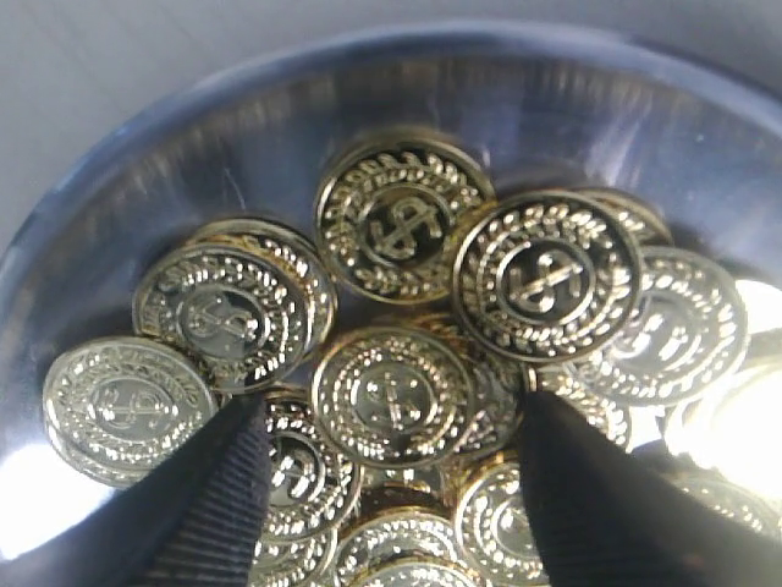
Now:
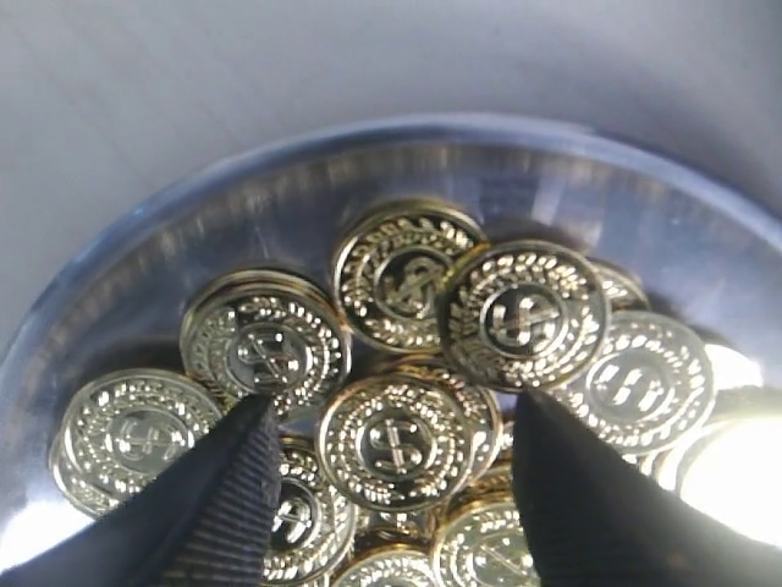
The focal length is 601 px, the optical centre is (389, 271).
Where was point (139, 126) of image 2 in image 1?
[106, 43]
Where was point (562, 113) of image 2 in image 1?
[588, 17]
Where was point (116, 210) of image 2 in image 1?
[89, 141]
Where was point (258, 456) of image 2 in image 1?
on the gripper
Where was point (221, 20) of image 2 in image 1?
out of view
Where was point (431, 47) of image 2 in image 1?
out of view
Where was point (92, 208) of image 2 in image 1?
[63, 138]
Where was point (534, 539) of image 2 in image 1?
on the gripper
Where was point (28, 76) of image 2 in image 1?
out of view
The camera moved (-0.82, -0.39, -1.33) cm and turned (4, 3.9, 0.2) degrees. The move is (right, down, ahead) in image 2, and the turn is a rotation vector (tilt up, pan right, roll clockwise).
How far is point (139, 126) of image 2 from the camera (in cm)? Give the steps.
In image 1: (106, 43)
Lens distortion: small
With the camera's turn undone = (106, 43) rotated by (-4, -3.9, -0.2) degrees = (61, 84)
Disparity in x = 61 - 139 = -78 px
Pixels from centre = 61 - 389 = -328 px
Depth = (focal length * move right - pixels from centre * move ahead) / disparity = (601 * (-0.82) - (-328) * (-1.33)) / (-78) = (-492.82 - 436.24) / (-78) = -929.06 / (-78) = 11.9 cm
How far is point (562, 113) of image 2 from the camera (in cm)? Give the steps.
In image 1: (588, 17)
Lens distortion: small
With the camera's turn undone = (588, 17) rotated by (-4, -3.9, -0.2) degrees = (538, 69)
Disparity in y = 69 - 113 = -44 px
Pixels from centre = 69 - 271 = -202 px
Depth = (focal length * move down - pixels from centre * move ahead) / disparity = (601 * (-0.39) - (-202) * (-1.33)) / (-44) = (-234.39 - 268.66) / (-44) = -503.05 / (-44) = 11.4 cm
